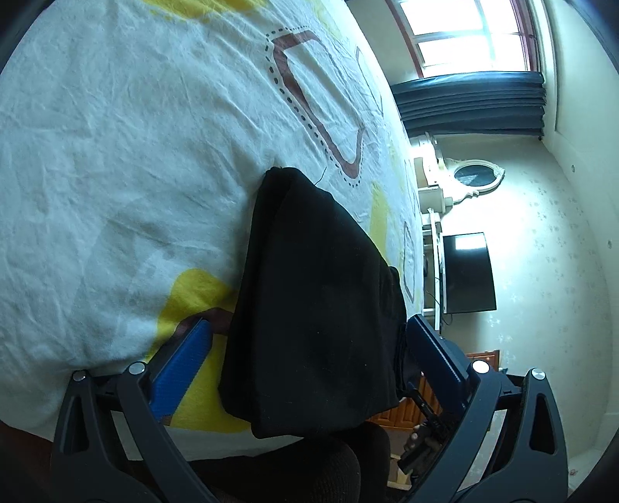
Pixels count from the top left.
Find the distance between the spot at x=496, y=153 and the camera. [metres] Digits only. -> 2.47
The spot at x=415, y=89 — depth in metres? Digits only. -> 2.28
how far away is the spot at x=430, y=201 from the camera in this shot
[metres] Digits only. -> 2.43
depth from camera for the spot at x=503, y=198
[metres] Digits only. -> 2.19
